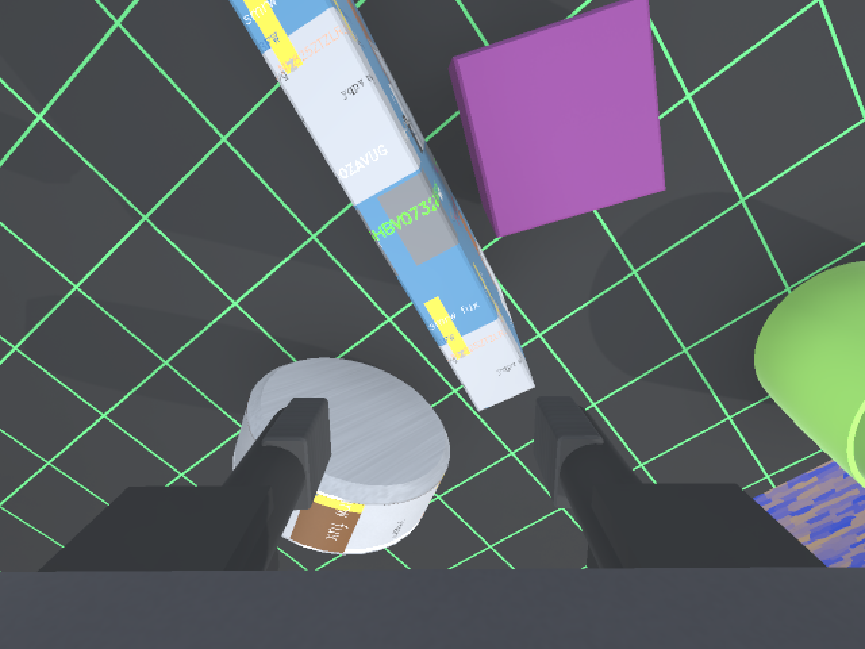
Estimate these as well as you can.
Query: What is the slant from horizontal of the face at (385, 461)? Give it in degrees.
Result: 90
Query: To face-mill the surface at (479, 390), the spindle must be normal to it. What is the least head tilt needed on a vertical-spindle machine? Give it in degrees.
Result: 0
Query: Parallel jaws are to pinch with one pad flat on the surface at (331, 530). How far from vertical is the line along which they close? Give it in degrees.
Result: 4
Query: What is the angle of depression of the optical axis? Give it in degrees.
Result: 65
